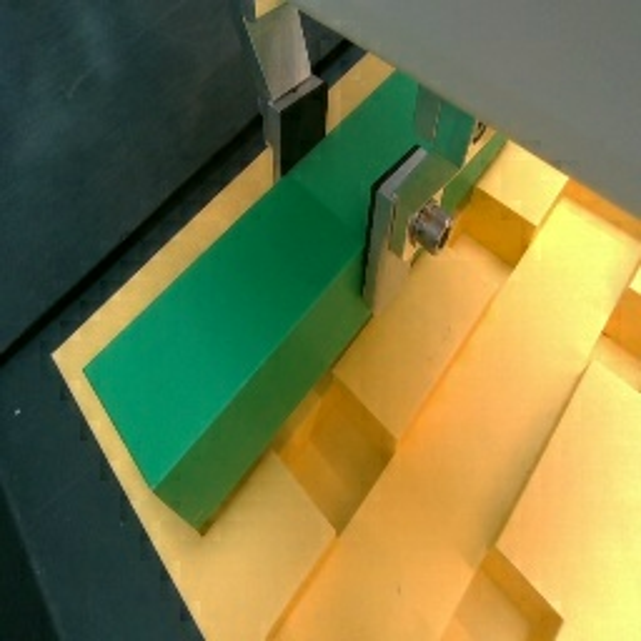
Which is nearer to the camera, would you say: the spot at (91, 341) or the spot at (33, 56)? The spot at (91, 341)
Depth-wise, the spot at (557, 349) or the spot at (184, 279): which comes first? The spot at (184, 279)
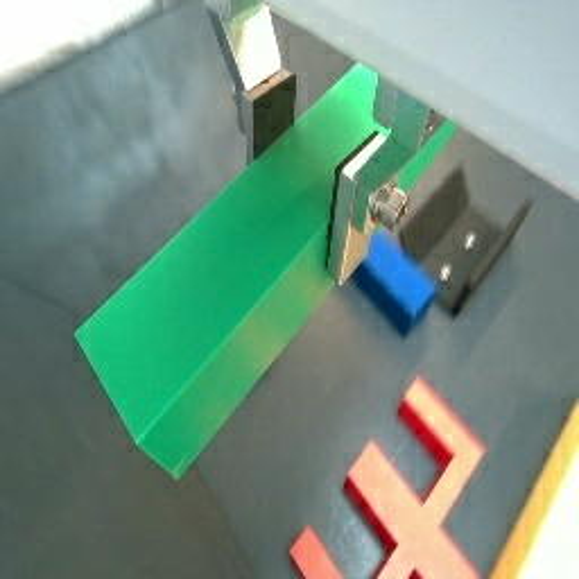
Which is nearer to the camera, would you say: the spot at (87, 247) or the spot at (161, 514)? The spot at (161, 514)
Depth-wise, the spot at (467, 193) or the spot at (39, 532): which comes first? The spot at (39, 532)
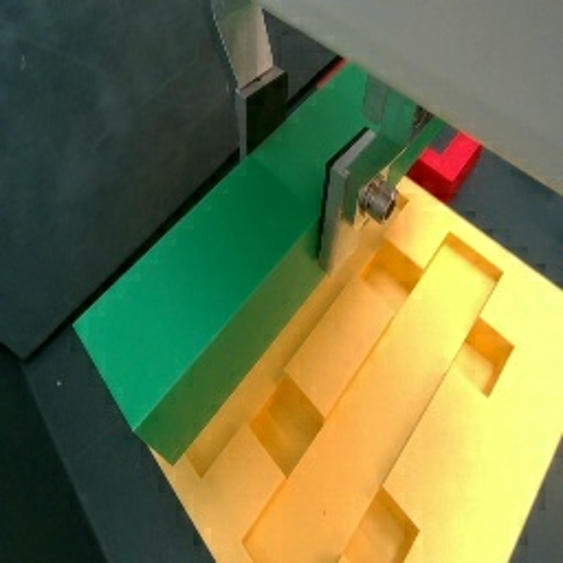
Which is nearer to the camera, would you say: the spot at (515, 308) or the spot at (348, 522)? The spot at (348, 522)
Depth-wise, the spot at (166, 535) or the spot at (249, 286): which comes first? The spot at (249, 286)
